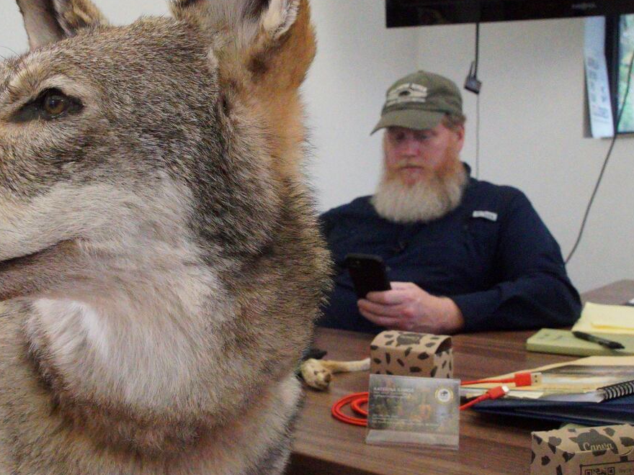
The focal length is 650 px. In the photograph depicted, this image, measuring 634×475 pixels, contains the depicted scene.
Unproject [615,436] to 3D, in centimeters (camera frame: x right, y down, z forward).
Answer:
(34, 23, 77)

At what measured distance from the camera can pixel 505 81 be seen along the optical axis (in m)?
3.60

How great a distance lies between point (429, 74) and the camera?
243 cm

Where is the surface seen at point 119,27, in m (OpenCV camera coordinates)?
(-0.27, -0.28, 0.87)

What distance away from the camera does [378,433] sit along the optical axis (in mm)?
978

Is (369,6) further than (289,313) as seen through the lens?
Yes

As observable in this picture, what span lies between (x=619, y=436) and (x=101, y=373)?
61 centimetres

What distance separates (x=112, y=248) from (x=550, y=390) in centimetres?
71

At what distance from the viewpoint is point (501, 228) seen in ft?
7.62

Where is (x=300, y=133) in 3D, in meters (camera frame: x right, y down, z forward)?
(-0.03, -0.15, 0.93)

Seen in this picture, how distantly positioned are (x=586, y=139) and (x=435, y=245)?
1.58 m

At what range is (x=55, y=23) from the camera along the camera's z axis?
40.3 inches

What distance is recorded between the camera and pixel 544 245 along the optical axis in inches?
86.1

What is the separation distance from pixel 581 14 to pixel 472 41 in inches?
35.1

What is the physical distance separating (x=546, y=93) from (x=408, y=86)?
1.43 meters

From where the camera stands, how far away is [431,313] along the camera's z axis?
1836 millimetres

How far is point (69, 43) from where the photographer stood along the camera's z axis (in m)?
0.81

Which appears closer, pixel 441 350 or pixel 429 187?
pixel 441 350

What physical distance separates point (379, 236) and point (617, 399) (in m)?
1.55

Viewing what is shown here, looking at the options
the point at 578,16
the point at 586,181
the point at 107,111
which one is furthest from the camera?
the point at 586,181

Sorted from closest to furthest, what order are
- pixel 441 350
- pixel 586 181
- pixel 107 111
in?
pixel 107 111, pixel 441 350, pixel 586 181

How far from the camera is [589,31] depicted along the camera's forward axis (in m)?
3.41

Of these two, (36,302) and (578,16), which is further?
(578,16)
